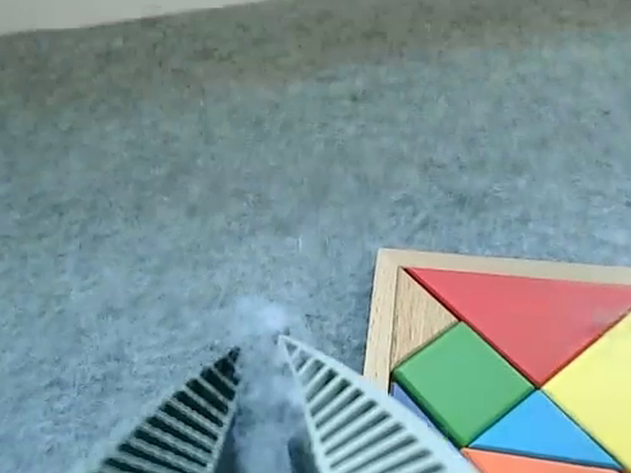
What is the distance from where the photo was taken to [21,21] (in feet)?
1.335

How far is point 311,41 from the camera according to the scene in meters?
0.383

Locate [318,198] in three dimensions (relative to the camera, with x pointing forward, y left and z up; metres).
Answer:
(0.283, -0.001, 0.018)

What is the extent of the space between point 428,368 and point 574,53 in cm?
24.7

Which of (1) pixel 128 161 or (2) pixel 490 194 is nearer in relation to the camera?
(2) pixel 490 194

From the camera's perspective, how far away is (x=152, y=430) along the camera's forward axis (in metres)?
0.094

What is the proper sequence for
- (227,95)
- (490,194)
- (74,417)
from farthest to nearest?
(227,95), (490,194), (74,417)

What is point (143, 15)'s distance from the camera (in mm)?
419

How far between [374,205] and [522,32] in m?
0.183

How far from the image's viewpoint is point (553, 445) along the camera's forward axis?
186 millimetres

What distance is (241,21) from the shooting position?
15.99 inches

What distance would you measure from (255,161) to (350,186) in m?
0.053

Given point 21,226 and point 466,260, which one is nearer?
point 466,260

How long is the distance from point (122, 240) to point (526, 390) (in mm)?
185

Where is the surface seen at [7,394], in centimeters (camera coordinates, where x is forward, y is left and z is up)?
(21.8, 11.8, -6.0)

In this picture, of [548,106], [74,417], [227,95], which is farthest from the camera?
[227,95]

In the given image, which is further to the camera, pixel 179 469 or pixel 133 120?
pixel 133 120

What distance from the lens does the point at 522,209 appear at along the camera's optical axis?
271mm

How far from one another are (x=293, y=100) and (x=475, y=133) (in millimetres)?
105

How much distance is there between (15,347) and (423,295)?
16.5 cm

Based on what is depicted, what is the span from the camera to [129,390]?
216mm

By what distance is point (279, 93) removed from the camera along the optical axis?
13.55 inches

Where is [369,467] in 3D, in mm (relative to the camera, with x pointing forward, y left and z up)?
(90, -8, -36)
